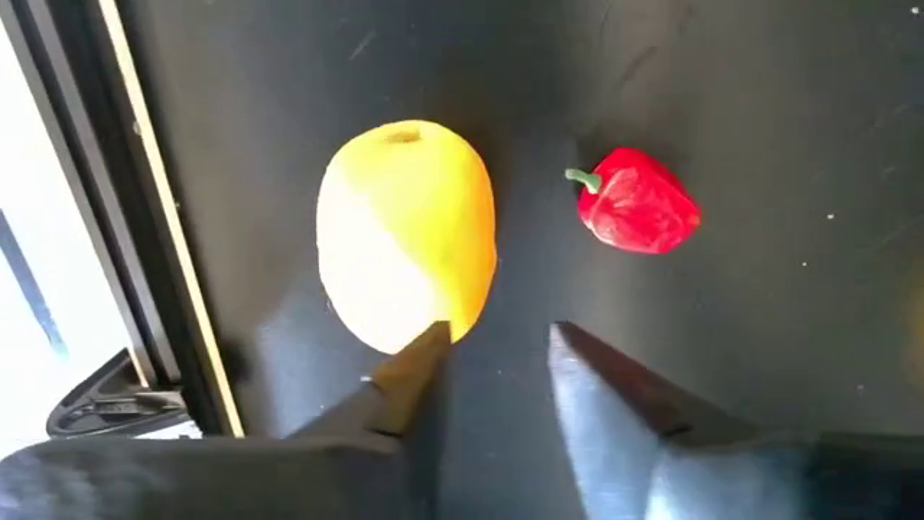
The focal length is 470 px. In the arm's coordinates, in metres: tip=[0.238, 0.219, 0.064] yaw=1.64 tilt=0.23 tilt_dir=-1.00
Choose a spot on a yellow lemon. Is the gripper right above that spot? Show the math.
Yellow lemon: at (409, 230)
Where the gripper would land: (531, 235)
Gap right in the picture ≈ -0.027 m
Gap up in the picture ≈ 0.022 m
Picture right, in the arm's axes = (cos(yaw), sin(yaw)) = (cos(1.64), sin(1.64)) = (-0.069, 0.998)
Picture up, in the arm's axes = (-sin(yaw), cos(yaw)) = (-0.998, -0.069)
Move = gap right × picture right + gap up × picture up = -0.027 × (-0.069, 0.998) + 0.022 × (-0.998, -0.069) = (-0.020, -0.028) m
New position = tip + move = (0.238, 0.219) + (-0.020, -0.028) = (0.218, 0.191) m
Distance to move = √((-0.020)² + (-0.028)²) = 0.034 m
Lined up (within 0.02 m)? 0.034 ≥ 0.02, so no
